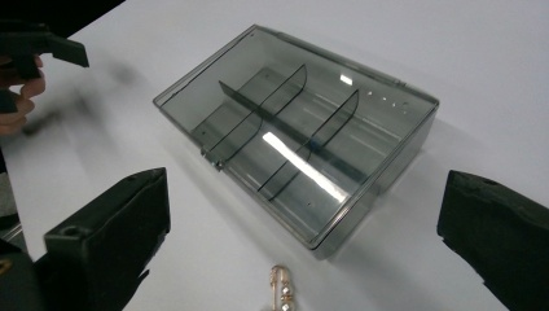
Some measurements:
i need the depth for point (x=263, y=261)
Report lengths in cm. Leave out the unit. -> 19.9
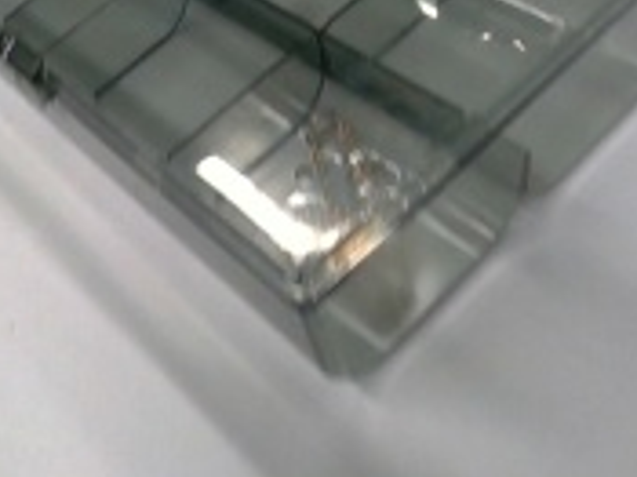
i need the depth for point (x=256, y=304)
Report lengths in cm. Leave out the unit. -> 18.8
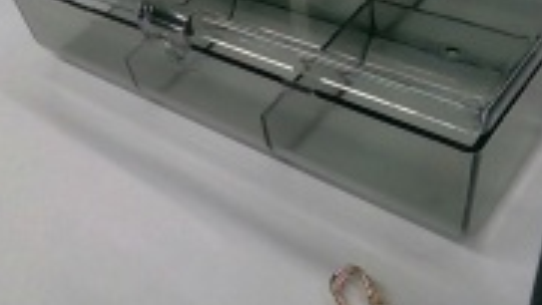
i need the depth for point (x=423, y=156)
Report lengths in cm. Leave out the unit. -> 16.6
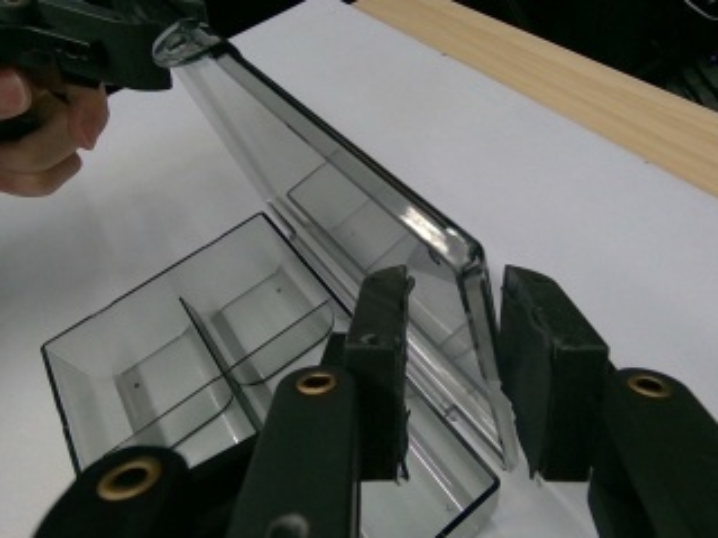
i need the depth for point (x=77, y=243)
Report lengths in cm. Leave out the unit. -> 36.0
